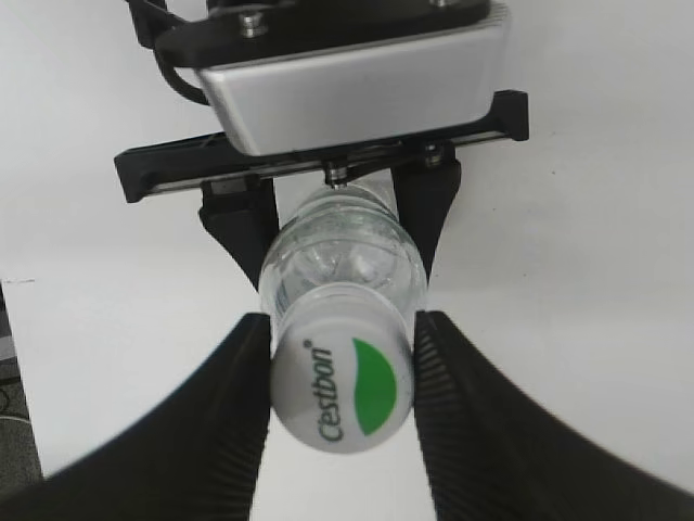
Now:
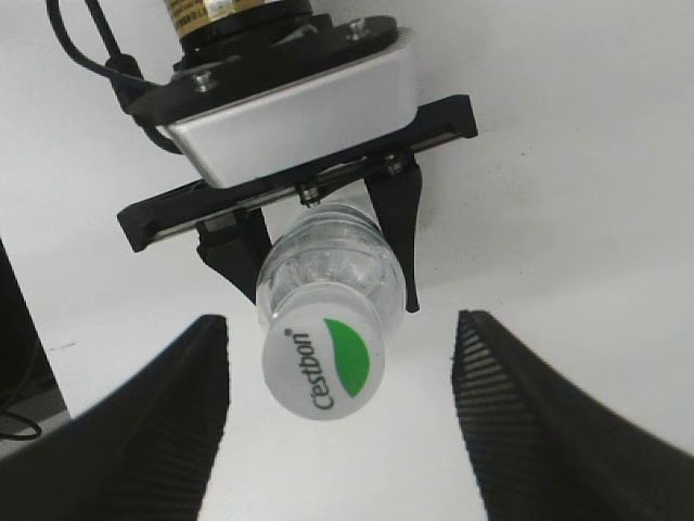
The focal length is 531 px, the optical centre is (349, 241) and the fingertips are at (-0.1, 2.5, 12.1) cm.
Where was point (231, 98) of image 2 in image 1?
[283, 50]
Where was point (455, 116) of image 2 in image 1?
[507, 114]
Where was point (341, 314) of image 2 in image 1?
[373, 336]
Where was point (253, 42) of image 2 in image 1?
out of view
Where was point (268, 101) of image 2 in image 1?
[325, 62]
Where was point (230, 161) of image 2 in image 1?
[266, 124]
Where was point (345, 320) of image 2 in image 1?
[377, 345]
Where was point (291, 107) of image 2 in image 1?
[351, 74]
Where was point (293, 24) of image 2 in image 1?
out of view
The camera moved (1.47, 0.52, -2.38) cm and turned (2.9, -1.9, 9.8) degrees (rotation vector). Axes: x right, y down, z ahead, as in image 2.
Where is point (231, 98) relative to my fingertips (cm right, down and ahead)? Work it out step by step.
Match in image 1: (283, 50)
Lens distortion: small
Corrected for the turn = (283, 50) rotated by (-2.9, 1.9, -9.8) degrees = (273, 93)
Disparity in x = 273 - 231 = 42 px
Pixels from centre = 273 - 349 = -76 px
Depth = (focal length * move right - pixels from centre * move ahead) / disparity = (531 * 1.47 - (-76) * (-2.38)) / 42 = (780.57 - 180.88) / 42 = 599.69 / 42 = 14.3 cm
Right of the camera = (x - centre x) * depth / focal length = (231 - 349) * 14.3 / 531 = -3.2 cm
Down from the camera = (y - centre y) * depth / focal length = (98 - 241) * 14.3 / 531 = -3.9 cm
From the fingertips = (right, down, depth) - fingertips = (-3.2, -3.9, 14.3) - (-0.1, 2.5, 12.1) = (-3.1, -6.4, 2.2) cm
Between the fingers? no
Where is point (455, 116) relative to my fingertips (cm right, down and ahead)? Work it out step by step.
Match in image 1: (507, 114)
Lens distortion: small
Corrected for the turn = (507, 114) rotated by (-2.9, 1.9, -9.8) degrees = (503, 115)
Disparity in x = 503 - 455 = 48 px
Pixels from centre = 503 - 349 = 154 px
Depth = (focal length * move right - pixels from centre * move ahead) / disparity = (531 * 1.47 - 154 * (-2.38)) / 48 = (780.57 - (-366.52)) / 48 = 1147.09 / 48 = 23.9 cm
Right of the camera = (x - centre x) * depth / focal length = (455 - 349) * 23.9 / 531 = 4.8 cm
Down from the camera = (y - centre y) * depth / focal length = (116 - 241) * 23.9 / 531 = -5.6 cm
From the fingertips = (right, down, depth) - fingertips = (4.8, -5.6, 23.9) - (-0.1, 2.5, 12.1) = (4.9, -8.1, 11.8) cm
Between the fingers? no
